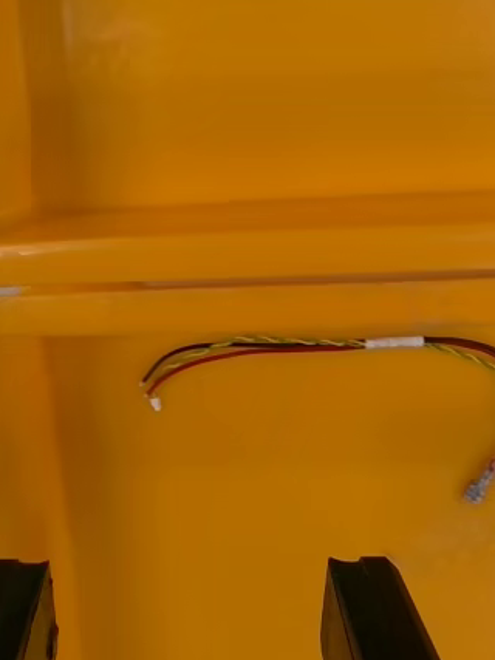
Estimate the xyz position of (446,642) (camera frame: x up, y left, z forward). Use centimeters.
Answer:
(-14.6, -9.3, 30.7)

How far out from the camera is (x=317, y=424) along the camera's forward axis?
0.917 feet

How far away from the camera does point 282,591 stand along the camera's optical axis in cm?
30.3

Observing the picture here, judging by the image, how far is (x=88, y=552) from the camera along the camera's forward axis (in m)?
0.301

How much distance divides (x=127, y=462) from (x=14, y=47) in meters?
0.189

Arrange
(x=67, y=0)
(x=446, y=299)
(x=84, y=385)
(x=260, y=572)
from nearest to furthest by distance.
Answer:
(x=446, y=299) < (x=67, y=0) < (x=84, y=385) < (x=260, y=572)

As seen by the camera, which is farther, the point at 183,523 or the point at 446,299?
the point at 183,523

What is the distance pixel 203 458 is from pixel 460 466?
11.4 cm

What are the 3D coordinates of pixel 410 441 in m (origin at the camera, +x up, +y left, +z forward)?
(-0.048, -0.071, 0.280)

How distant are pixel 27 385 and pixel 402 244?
0.163m

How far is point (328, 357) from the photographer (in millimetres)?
271

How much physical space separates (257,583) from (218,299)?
0.549 ft

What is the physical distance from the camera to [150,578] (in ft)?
0.998

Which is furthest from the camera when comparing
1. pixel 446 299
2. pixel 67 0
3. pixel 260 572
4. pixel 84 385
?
pixel 260 572

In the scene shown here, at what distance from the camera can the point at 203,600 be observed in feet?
1.005

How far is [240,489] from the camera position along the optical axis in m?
0.289

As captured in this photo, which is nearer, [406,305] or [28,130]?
[406,305]

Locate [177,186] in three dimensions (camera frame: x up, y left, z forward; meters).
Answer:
(0.060, 0.030, 0.252)

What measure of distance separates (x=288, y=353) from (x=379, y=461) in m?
0.064

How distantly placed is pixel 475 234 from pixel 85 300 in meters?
0.126

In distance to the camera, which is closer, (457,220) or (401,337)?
(457,220)

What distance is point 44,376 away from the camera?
0.273 meters

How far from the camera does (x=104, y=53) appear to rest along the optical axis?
0.237 metres
